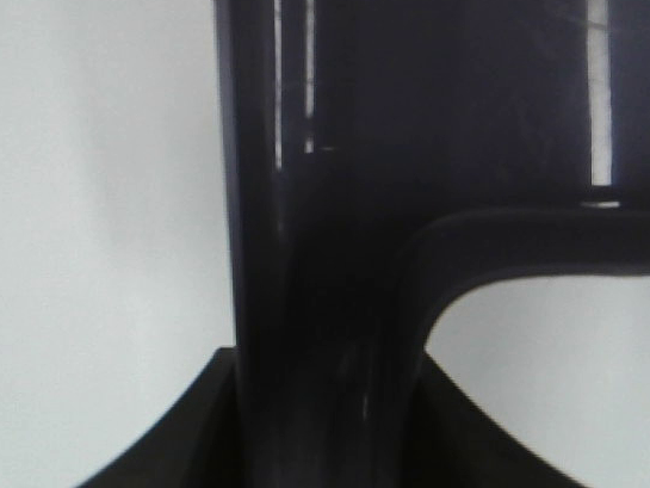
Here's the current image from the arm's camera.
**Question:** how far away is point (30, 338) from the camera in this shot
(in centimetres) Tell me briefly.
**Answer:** It's about 19.2 cm away.

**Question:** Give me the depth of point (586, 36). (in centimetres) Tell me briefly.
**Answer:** The camera is 13.3 cm from point (586, 36).

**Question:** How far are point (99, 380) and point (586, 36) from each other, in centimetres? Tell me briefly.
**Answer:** My estimate is 17.4 cm.

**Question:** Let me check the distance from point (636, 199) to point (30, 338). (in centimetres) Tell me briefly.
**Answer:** It comes to 18.3 cm.

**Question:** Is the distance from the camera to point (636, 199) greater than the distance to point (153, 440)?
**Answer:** Yep.

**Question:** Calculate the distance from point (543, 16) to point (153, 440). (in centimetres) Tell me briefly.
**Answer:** Around 11.8 cm.

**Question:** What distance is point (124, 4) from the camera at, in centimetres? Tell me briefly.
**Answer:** 15.1 cm.

